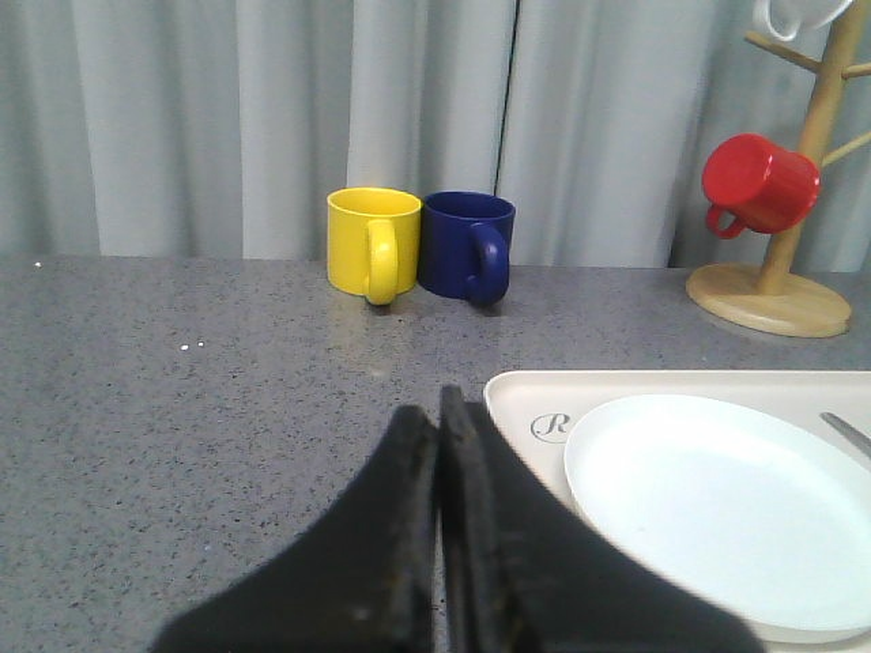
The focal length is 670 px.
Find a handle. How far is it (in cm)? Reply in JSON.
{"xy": [485, 286], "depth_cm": 58.3}
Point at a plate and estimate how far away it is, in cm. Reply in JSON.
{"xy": [721, 495], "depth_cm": 39.4}
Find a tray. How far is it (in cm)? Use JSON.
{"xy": [536, 404], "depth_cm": 47.2}
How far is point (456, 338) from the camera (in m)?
0.557
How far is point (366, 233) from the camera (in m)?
0.587
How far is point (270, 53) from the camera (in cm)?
60.2
